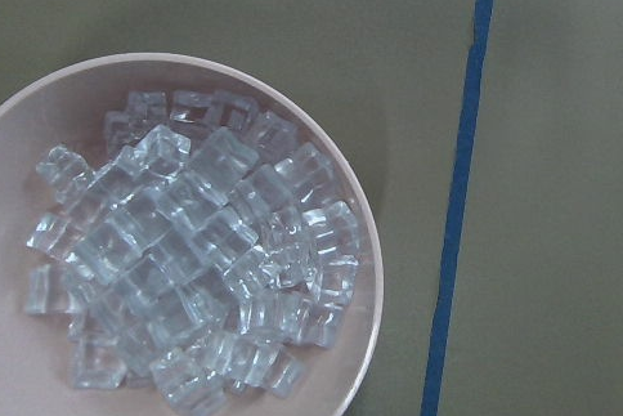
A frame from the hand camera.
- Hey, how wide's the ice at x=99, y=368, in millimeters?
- 26 millimeters
